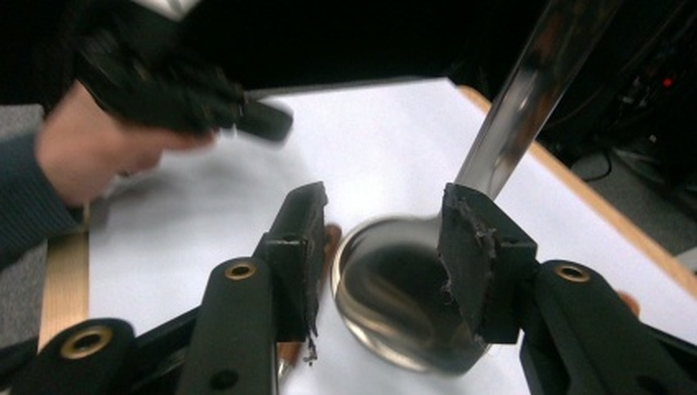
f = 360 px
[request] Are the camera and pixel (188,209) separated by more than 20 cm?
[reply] Yes.
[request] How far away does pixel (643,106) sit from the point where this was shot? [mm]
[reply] 1549
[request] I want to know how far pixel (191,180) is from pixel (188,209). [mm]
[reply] 39
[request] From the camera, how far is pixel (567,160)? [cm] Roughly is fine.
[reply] 158
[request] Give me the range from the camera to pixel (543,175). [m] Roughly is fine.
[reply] 0.45
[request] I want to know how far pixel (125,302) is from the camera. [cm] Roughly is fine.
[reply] 26
